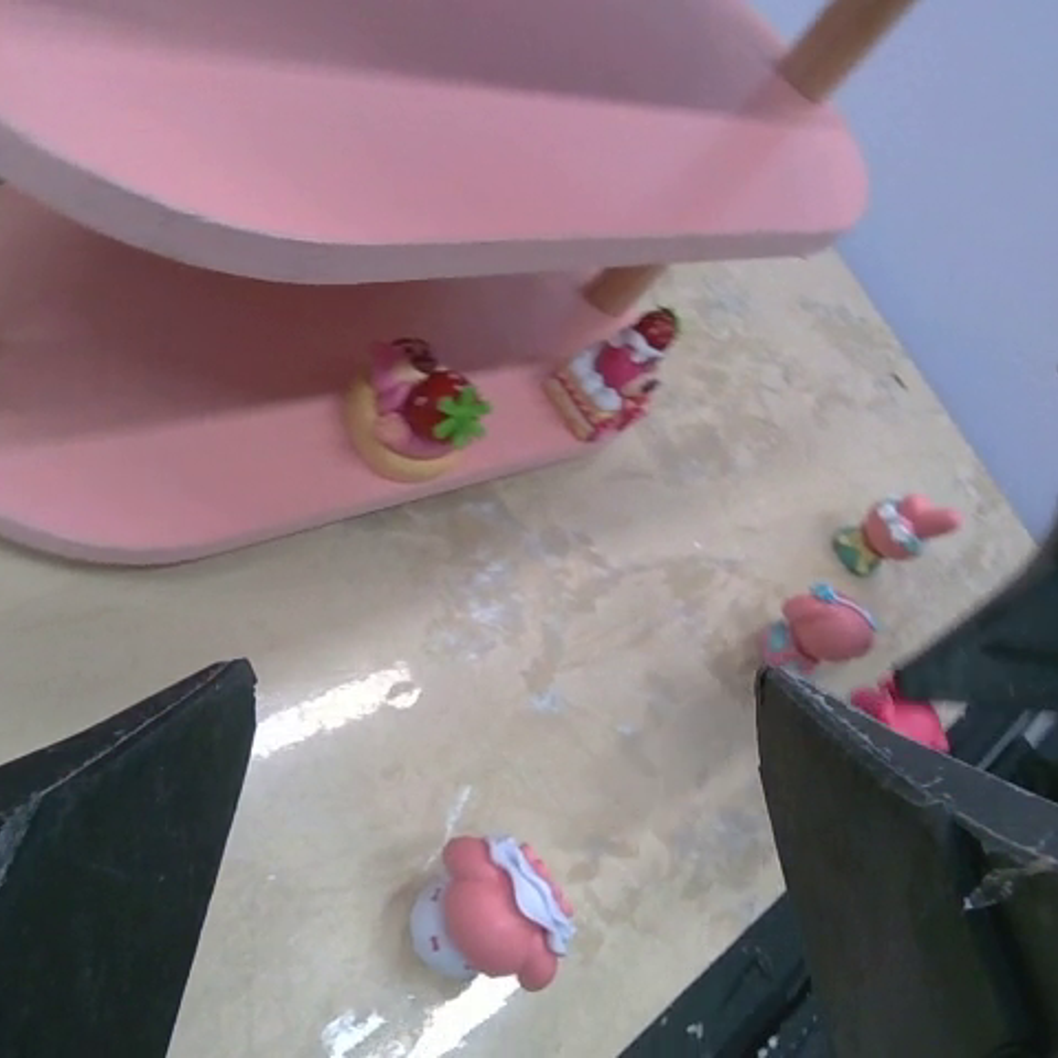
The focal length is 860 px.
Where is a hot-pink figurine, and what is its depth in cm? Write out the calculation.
Location: (893, 534)
Opposite edges: (845, 564), (933, 505)
Apparent span = √((933 - 845)² + (564 - 505)²) = 106 px
Physical span ≈ 6.9 cm
Depth = focal length · physical span / apparent span = 860 · 6.9 / 106 = 56.0 cm
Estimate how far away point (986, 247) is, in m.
0.773
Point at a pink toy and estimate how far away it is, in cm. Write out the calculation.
Location: (825, 627)
Opposite edges: (782, 615), (852, 658)
Apparent span = √((852 - 782)² + (658 - 615)²) = 82 px
Physical span ≈ 4.4 cm
Depth = focal length · physical span / apparent span = 860 · 4.4 / 82 = 46.1 cm
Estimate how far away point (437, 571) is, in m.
0.409
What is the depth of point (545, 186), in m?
0.256
